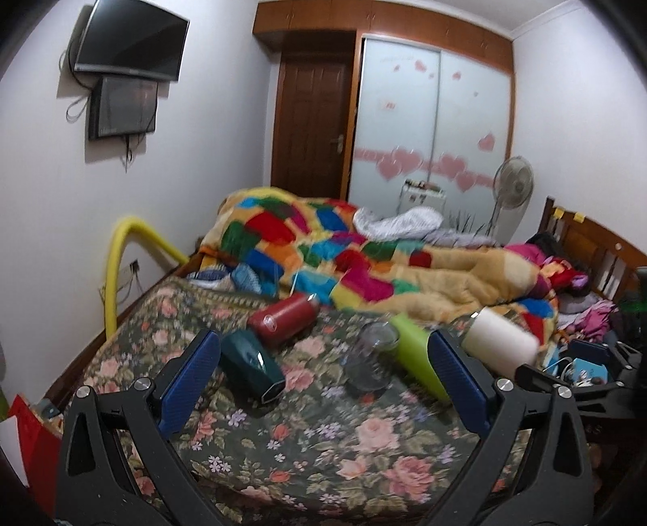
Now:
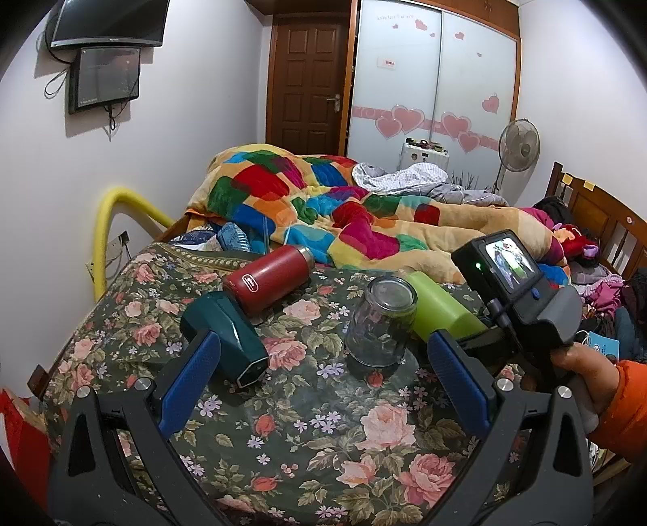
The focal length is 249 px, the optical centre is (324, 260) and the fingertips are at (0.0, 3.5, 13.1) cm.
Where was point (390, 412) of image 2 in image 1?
[379, 424]
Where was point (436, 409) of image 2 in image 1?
[416, 423]
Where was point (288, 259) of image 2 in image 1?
[299, 304]
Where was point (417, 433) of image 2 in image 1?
[400, 440]
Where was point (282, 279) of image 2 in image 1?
[294, 320]
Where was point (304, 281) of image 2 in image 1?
[311, 322]
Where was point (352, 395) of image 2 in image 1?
[349, 410]
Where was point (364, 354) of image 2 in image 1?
[359, 379]
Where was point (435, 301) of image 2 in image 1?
[416, 339]
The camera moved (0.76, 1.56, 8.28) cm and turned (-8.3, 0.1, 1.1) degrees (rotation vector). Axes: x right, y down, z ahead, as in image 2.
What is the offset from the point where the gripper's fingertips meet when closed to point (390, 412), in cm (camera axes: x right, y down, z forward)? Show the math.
Same point in image 1: (379, 424)
Lens distortion: too large to triangulate
Depth by eye ≈ 21.2 cm
Right of the camera ≈ 6.7 cm
Down from the camera ≈ 15.4 cm
From the fingertips = (right, down, depth) − fingertips = (6.7, 15.4, 21.2) − (0.0, 3.5, 13.1) = (6.7, 11.9, 8.1) cm
Between the fingers? no
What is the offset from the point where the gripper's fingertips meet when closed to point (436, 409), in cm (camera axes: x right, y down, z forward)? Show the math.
Same point in image 1: (416, 423)
Lens distortion: too large to triangulate
Depth by eye ≈ 21.1 cm
Right of the camera ≈ 12.0 cm
Down from the camera ≈ 15.9 cm
From the fingertips = (right, down, depth) − fingertips = (12.0, 15.9, 21.1) − (0.0, 3.5, 13.1) = (12.0, 12.4, 8.0) cm
Between the fingers? no
